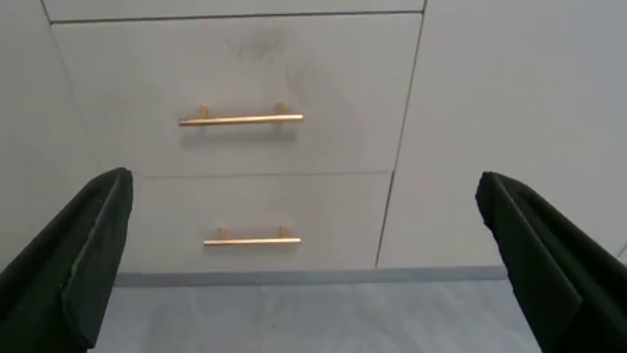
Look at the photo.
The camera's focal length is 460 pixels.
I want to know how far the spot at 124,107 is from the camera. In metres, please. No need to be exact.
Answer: It's 0.60 metres away.
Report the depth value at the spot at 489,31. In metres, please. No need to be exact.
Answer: Its depth is about 0.58 metres.
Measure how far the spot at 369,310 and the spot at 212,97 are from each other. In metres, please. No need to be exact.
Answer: Roughly 0.51 metres in a straight line.
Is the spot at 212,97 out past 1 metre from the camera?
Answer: No
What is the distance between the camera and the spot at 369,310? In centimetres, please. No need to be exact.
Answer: About 88 centimetres from the camera.
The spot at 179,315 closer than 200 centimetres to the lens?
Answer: Yes
